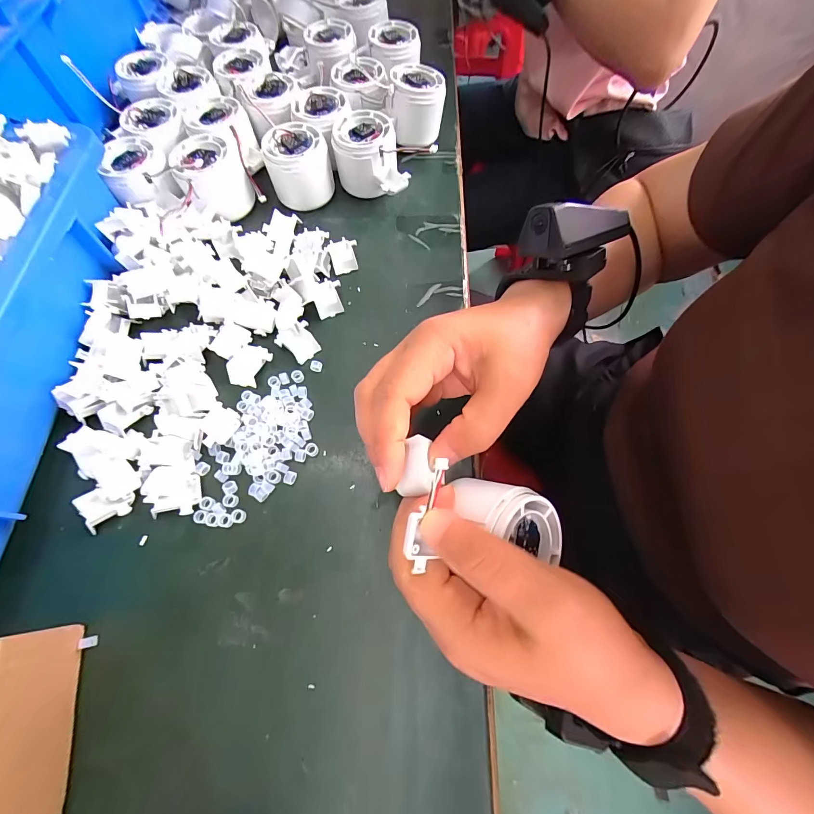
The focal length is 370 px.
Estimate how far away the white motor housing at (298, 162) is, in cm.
35.0
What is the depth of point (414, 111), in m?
0.35
